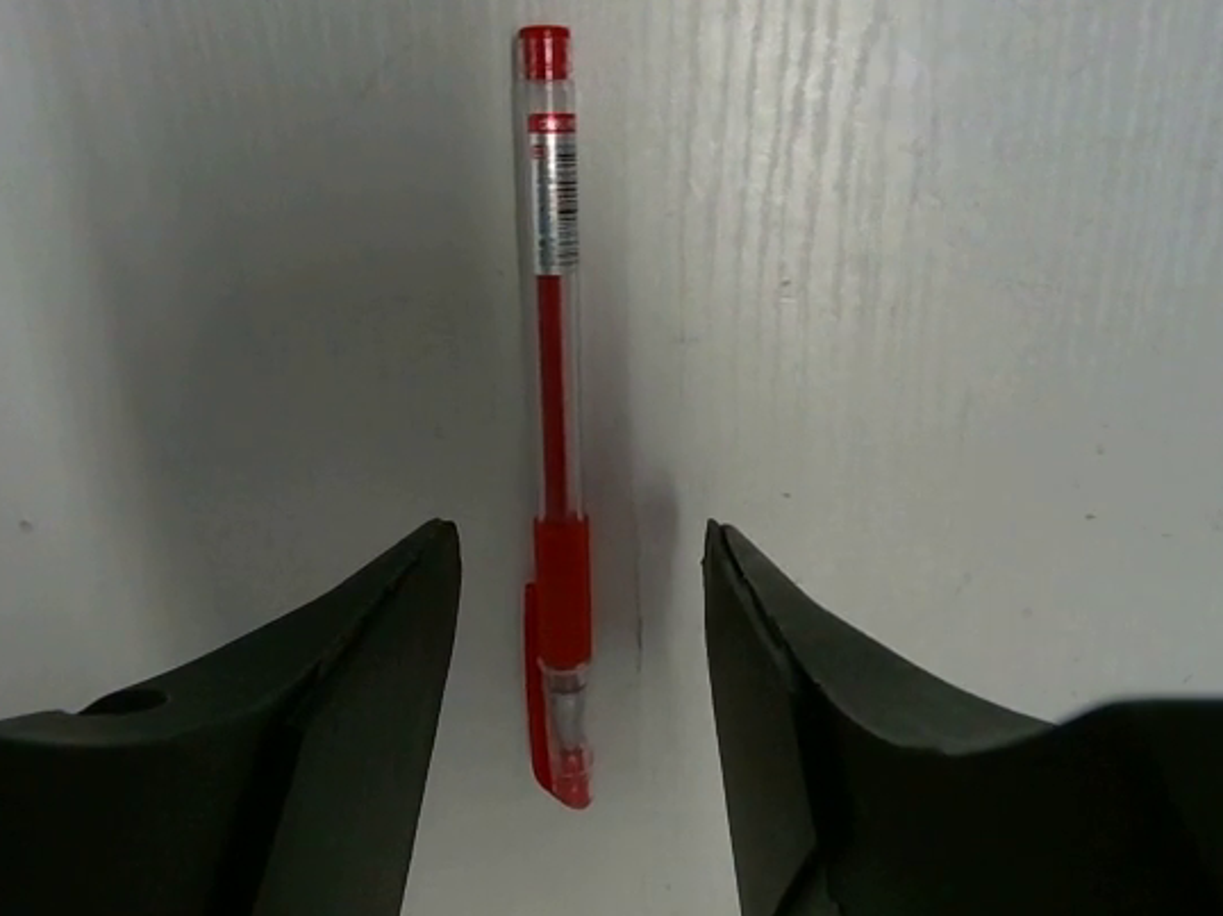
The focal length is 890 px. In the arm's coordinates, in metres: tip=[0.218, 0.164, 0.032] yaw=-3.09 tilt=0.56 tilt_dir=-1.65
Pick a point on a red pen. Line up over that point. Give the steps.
Red pen: pixel (558, 598)
Going straight down, the gripper lands at: (575, 500)
Error right in the picture: about -0.004 m
Error up in the picture: about -0.020 m
Picture right, in the arm's axes = (cos(yaw), sin(yaw)) = (cos(-3.09), sin(-3.09)) = (-0.999, -0.052)
Picture up, in the arm's axes = (-sin(yaw), cos(yaw)) = (0.052, -0.999)
Move = error right * picture right + error up * picture up = -0.004 * (-0.999, -0.052) + (-0.020) * (0.052, -0.999) = (0.003, 0.020) m
New position = tip + move = (0.218, 0.164) + (0.003, 0.020) = (0.221, 0.184) m
Distance to move = sqrt(0.003^2 + 0.020^2) = 0.02022 m
Lined up to begin with (within 0.02 m)? 0.02022 >= 0.02, so no
